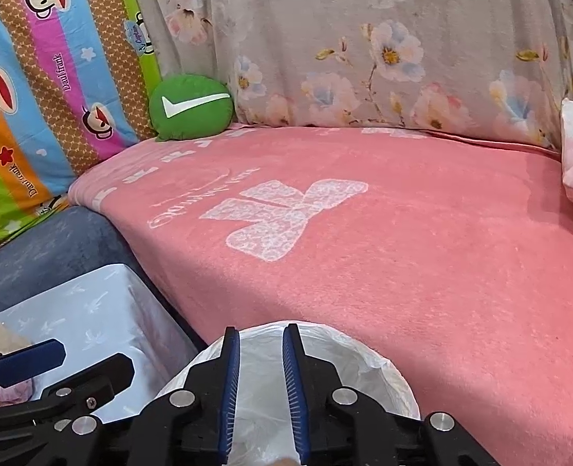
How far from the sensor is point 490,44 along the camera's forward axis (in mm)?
543

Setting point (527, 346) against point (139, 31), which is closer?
point (527, 346)

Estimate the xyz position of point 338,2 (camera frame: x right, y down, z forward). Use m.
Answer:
(0.160, -0.646, 0.714)

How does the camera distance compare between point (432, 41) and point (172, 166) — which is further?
point (172, 166)

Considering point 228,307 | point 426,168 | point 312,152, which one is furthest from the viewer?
point 312,152

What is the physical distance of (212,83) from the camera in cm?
121.6

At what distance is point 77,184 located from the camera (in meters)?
0.993

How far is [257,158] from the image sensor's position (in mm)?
820

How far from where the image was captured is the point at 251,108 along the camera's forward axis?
1177 mm

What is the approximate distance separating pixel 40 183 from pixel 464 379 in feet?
4.189

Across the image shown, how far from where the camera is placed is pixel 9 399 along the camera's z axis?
9.73 inches

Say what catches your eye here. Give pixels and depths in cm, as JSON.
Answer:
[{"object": "pink blanket", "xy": [411, 265], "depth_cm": 37.4}]

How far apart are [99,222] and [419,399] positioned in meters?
0.880

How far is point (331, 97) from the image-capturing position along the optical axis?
0.944 m

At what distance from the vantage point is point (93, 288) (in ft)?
1.636

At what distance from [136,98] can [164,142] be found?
23.2cm

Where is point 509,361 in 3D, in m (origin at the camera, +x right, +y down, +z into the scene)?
(0.217, 0.115, 0.232)

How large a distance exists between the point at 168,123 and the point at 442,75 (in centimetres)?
102.1
